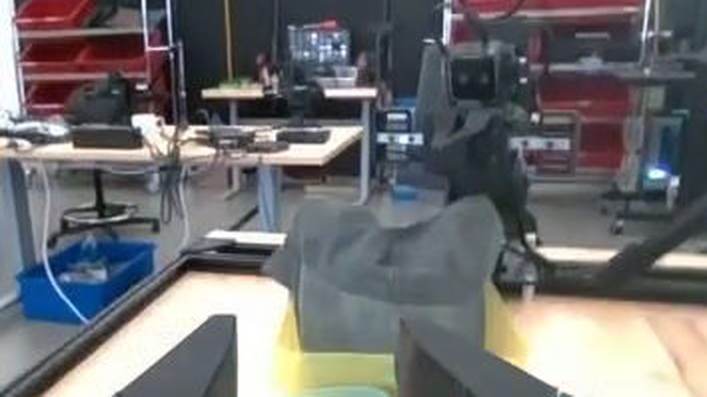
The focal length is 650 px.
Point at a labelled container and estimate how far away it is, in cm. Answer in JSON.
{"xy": [58, 8], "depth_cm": 522.5}
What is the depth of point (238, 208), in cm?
442.0
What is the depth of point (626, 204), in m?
4.262
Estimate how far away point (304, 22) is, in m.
5.056
